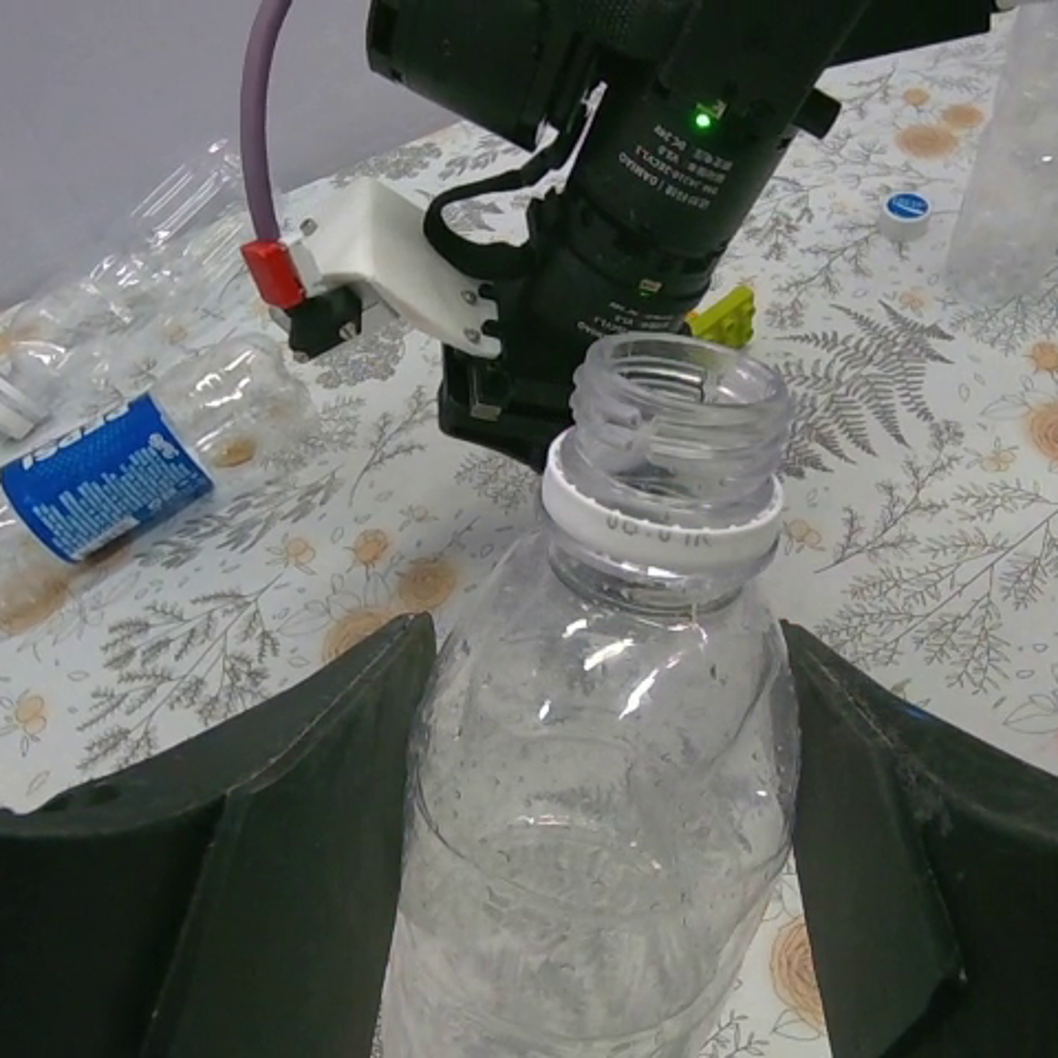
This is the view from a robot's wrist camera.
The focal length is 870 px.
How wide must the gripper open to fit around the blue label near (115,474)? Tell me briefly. 5.3 cm, roughly.
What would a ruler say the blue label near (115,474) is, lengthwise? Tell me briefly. About 7.6 cm.
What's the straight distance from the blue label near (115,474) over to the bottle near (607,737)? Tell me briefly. roughly 38.3 cm
